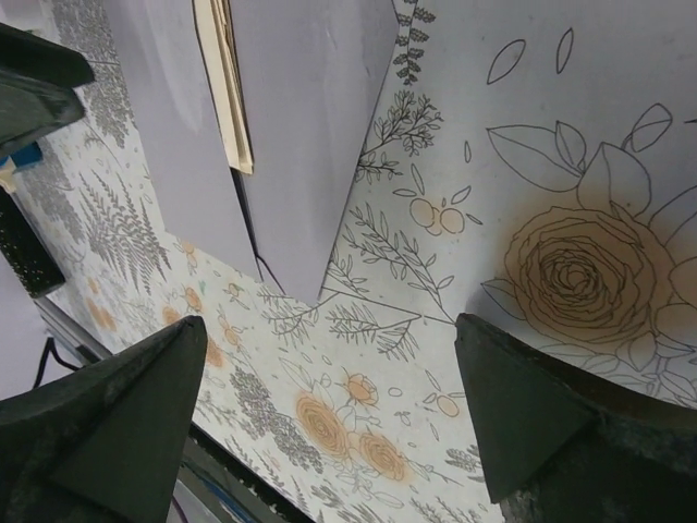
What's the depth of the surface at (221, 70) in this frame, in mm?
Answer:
180
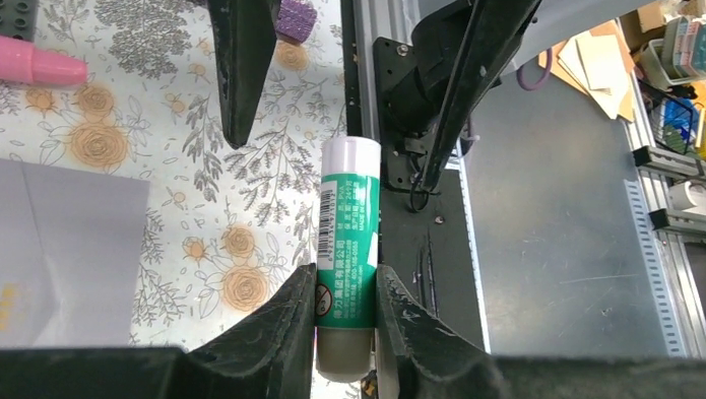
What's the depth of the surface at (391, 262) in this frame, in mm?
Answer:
453
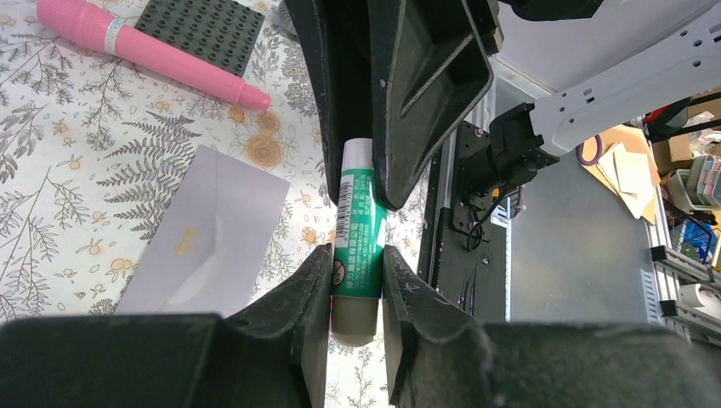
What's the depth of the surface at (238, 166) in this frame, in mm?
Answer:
426
